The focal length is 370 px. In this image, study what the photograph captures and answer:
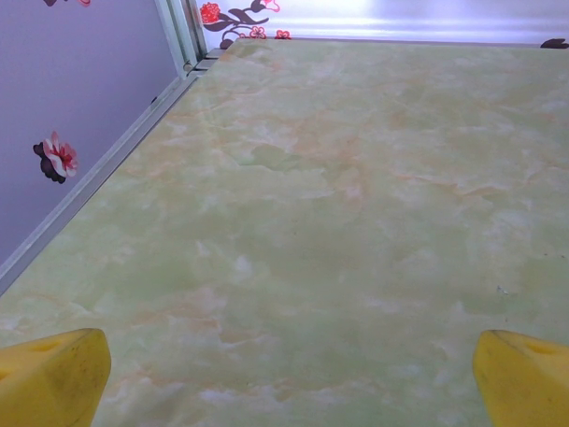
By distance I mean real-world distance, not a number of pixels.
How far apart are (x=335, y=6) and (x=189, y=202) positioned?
0.941 ft

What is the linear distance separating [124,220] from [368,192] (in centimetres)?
16.4

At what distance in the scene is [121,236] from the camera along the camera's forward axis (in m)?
0.235

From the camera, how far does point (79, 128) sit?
33.6cm

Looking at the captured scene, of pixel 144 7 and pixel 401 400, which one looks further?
pixel 144 7

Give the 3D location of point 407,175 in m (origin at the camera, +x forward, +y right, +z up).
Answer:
(0.250, 0.084, 0.026)

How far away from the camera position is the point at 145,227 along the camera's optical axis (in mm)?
239

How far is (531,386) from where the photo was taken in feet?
0.225

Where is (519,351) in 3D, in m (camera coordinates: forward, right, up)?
(0.072, 0.047, -0.028)

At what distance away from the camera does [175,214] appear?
0.245 m

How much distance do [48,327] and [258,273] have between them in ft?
0.379

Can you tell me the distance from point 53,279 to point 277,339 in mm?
141

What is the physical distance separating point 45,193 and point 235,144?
0.168m

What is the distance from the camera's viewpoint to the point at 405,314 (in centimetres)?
18.1

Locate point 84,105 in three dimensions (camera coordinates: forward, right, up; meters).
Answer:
(0.337, -0.185, 0.100)

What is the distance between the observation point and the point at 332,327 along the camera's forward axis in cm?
18.1

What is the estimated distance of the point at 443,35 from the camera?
384 millimetres

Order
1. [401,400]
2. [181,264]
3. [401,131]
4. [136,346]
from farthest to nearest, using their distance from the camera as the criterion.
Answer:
[401,131]
[181,264]
[136,346]
[401,400]

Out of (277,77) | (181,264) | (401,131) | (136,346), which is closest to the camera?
(136,346)

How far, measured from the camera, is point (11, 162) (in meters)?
0.278

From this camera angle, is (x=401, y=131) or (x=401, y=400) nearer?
(x=401, y=400)

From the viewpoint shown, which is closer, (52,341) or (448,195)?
(52,341)

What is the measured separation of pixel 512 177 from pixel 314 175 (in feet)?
0.428
